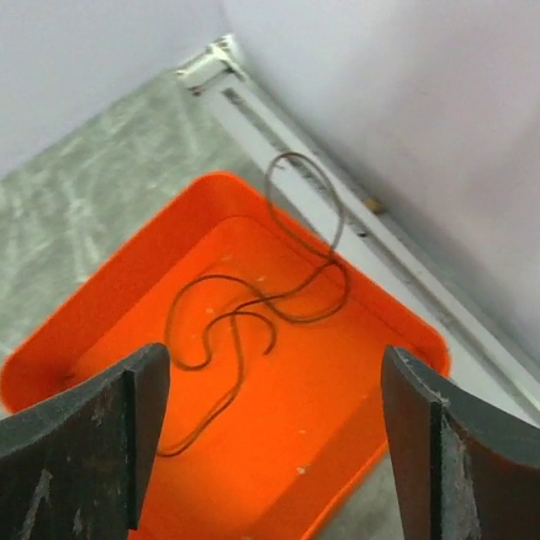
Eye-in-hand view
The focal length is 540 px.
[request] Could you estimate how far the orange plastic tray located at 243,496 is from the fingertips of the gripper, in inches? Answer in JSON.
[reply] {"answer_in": 7.3}
